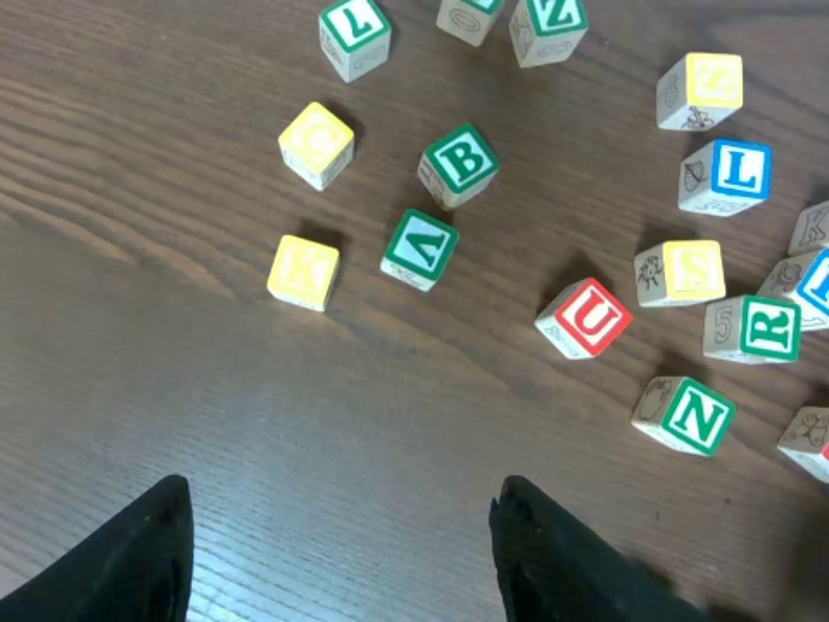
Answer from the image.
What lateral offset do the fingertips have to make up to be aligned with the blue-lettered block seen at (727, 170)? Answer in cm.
20.3 centimetres to the right

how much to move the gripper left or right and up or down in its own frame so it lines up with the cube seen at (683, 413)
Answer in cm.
16.9 centimetres to the right, 9.4 centimetres down

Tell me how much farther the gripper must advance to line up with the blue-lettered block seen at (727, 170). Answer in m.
About 0.223 metres

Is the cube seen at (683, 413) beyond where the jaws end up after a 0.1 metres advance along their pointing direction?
Yes

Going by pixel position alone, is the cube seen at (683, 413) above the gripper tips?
Yes

